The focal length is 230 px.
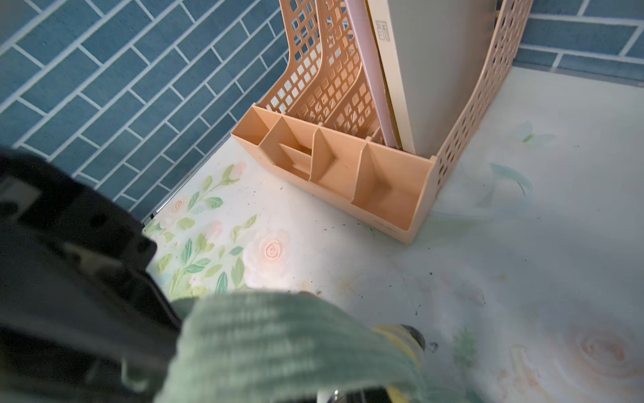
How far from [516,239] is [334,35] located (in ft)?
1.259

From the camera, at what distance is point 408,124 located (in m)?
0.220

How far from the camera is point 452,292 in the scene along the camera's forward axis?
10.36 inches

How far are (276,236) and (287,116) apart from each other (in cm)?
18.2

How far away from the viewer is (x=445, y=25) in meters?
0.204

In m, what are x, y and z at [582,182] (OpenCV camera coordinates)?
(0.304, -0.030, 0.267)

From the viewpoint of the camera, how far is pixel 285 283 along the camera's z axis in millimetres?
340

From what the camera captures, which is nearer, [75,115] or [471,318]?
[471,318]

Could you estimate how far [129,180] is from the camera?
526mm

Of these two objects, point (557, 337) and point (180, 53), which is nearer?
point (557, 337)

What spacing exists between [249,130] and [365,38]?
294mm

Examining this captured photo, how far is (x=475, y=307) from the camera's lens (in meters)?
0.250

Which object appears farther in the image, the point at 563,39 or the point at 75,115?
the point at 75,115

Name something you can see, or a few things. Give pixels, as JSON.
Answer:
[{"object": "decoration", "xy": [404, 340]}]

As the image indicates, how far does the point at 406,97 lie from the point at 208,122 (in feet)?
1.798

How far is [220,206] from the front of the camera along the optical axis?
0.467 m

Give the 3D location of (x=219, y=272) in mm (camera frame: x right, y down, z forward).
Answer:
(-183, 103, 394)

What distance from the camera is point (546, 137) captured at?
0.990ft
